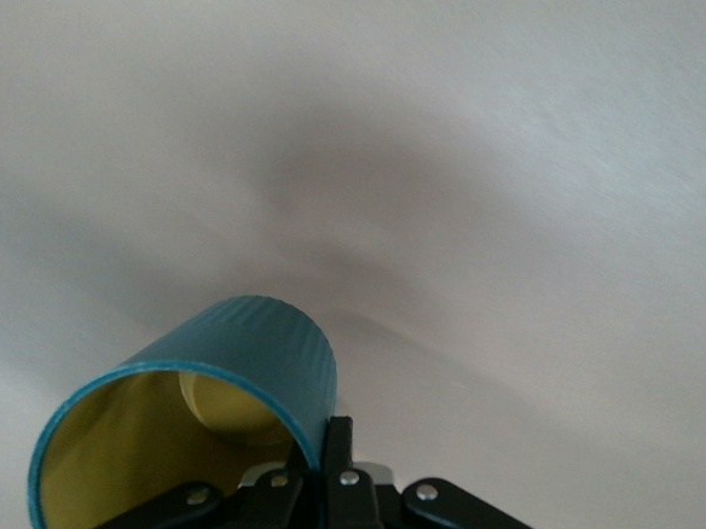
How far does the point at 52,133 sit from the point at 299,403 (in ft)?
0.75

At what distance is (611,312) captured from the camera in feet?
0.73

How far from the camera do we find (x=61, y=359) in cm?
30.3

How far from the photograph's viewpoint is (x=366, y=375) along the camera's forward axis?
258 mm

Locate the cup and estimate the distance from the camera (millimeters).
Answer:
(196,426), 207 millimeters

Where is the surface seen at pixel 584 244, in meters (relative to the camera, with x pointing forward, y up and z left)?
(0.216, 0.009, -0.108)

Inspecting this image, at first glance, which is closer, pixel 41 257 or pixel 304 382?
pixel 304 382

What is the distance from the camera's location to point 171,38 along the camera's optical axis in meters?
0.23

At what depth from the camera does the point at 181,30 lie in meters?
0.23

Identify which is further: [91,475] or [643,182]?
[643,182]

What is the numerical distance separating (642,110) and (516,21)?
2.59 inches

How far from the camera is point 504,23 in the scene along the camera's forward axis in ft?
0.66

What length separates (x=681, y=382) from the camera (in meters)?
0.22

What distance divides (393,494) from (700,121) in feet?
0.64

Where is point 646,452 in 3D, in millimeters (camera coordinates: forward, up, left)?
(235, -97, -151)

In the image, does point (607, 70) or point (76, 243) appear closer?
point (607, 70)

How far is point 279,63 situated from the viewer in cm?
22.5

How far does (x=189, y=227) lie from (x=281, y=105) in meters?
0.08
